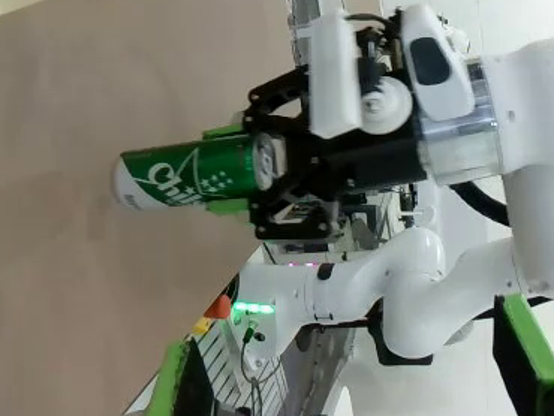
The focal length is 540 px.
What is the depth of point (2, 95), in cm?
35.2
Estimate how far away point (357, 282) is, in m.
0.91
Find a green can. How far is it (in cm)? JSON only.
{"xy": [237, 165], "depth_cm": 39.4}
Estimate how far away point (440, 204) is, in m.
2.73
